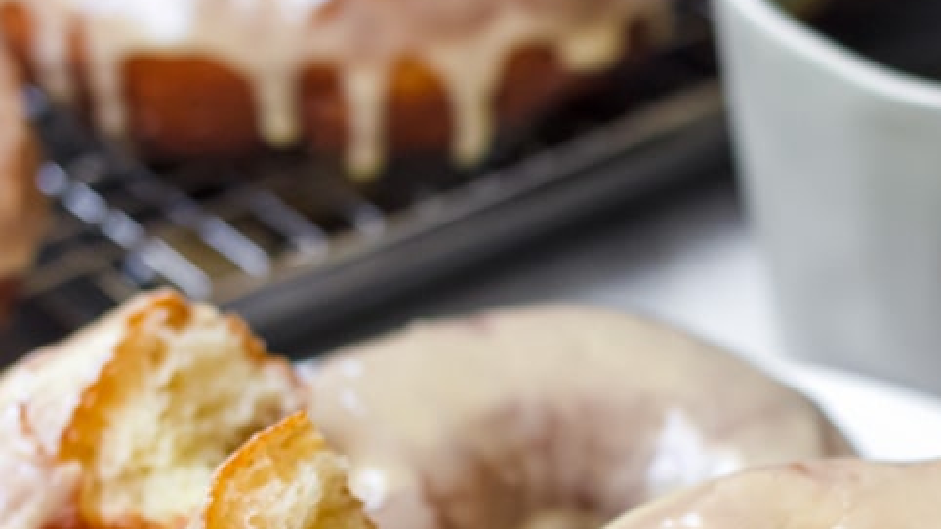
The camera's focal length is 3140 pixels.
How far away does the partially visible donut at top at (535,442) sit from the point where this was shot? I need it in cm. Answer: about 40.2 cm
